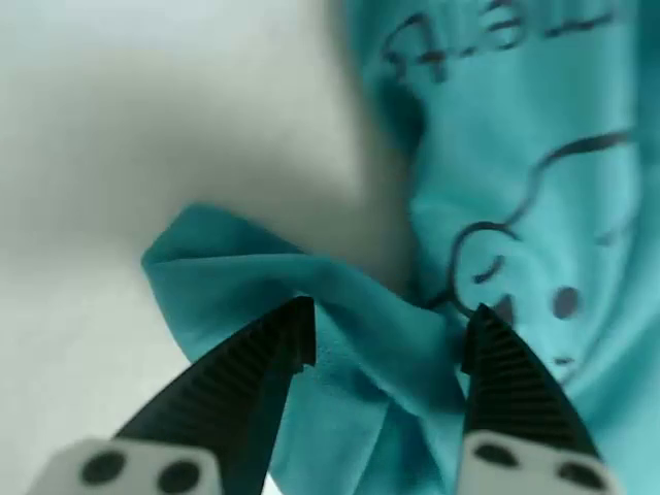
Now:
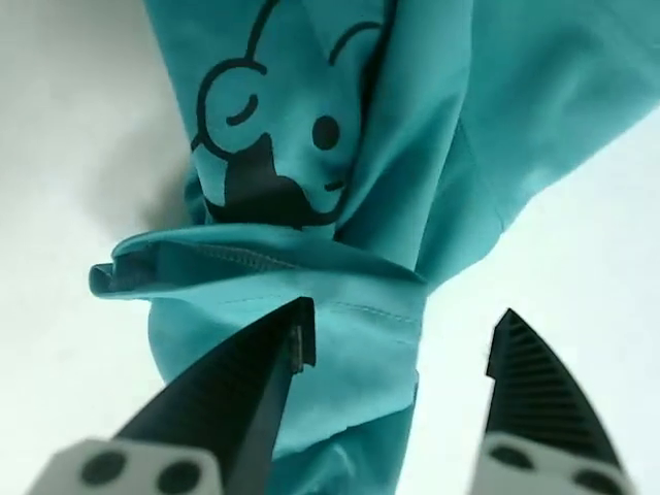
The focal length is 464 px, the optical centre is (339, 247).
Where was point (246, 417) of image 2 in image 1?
on the gripper
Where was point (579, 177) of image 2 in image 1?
out of view
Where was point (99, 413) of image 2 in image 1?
out of view
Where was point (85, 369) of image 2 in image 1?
out of view
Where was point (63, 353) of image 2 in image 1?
out of view
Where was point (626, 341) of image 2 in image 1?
out of view
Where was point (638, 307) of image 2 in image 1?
out of view
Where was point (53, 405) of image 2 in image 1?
out of view
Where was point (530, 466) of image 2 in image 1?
on the gripper
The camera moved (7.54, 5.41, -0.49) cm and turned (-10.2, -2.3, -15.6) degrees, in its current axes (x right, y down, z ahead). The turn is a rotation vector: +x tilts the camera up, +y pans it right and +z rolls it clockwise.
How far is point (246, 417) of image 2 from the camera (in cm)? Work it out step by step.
Match in image 1: it moves with the camera, so can't triangulate
Depth by eye ≈ 8.8 cm
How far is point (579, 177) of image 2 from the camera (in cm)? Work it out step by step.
Match in image 1: out of view, so can't triangulate
Depth by eye ≈ 17.7 cm
